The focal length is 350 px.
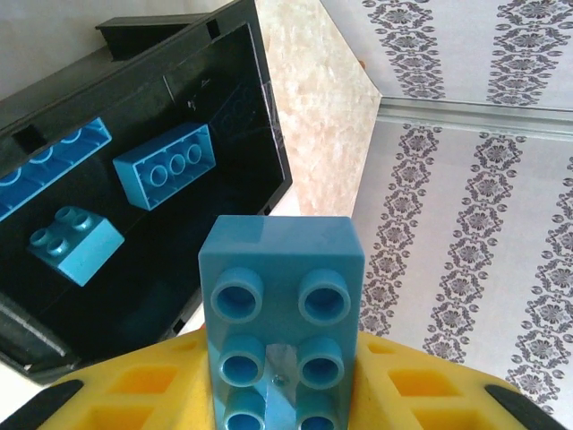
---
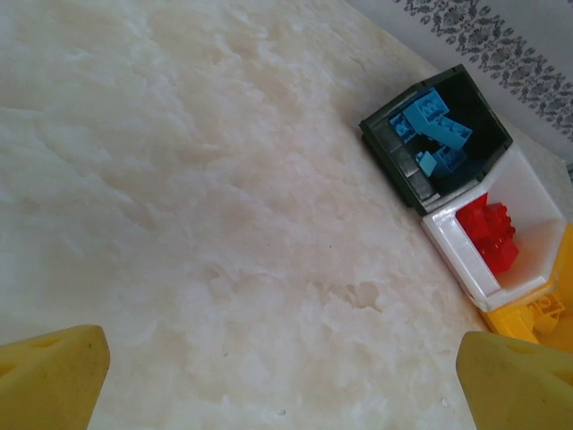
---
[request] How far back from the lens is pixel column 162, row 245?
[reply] Approx. 24.6 centimetres
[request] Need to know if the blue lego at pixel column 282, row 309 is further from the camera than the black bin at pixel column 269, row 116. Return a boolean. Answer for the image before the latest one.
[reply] False
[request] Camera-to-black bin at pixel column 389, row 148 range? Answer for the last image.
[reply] Approx. 37.1 centimetres
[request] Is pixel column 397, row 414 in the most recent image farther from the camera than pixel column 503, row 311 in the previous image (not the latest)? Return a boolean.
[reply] False
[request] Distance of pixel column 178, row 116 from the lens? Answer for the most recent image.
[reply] Approx. 29.1 centimetres
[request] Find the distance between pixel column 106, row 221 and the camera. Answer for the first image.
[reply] Approx. 18.1 centimetres
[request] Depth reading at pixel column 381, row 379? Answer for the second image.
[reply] Approx. 30.3 centimetres
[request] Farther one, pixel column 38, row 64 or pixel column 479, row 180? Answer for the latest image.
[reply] Pixel column 479, row 180
